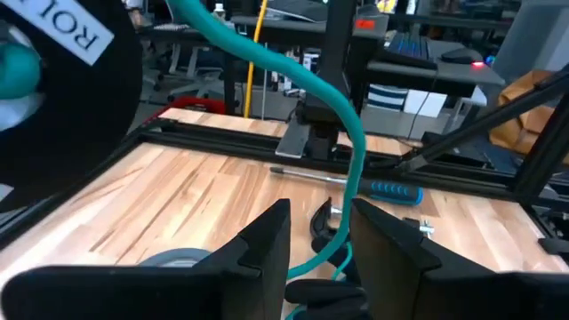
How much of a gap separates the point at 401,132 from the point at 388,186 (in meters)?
2.33

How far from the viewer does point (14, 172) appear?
0.214ft

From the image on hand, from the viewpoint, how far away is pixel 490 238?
0.43 m

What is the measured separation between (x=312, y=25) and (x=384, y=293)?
89.1 centimetres

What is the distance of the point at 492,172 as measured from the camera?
1.787ft

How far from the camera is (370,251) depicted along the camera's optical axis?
0.08 metres

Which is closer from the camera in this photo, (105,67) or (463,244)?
(105,67)

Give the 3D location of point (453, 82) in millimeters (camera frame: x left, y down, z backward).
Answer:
(-453, -219, -776)

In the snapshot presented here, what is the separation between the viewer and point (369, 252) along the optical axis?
0.274 ft

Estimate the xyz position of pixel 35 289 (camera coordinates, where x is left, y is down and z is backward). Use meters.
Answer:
(0.031, 0.016, -0.035)

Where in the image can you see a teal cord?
(347, 124)

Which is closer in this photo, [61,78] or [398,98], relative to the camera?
[61,78]

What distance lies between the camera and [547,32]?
119.4 cm

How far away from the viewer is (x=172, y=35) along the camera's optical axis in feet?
5.64

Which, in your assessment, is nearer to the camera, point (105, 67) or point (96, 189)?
point (105, 67)

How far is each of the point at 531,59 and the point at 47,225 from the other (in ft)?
5.70

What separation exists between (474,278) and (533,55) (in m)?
1.67

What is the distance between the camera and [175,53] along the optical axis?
2.62 metres
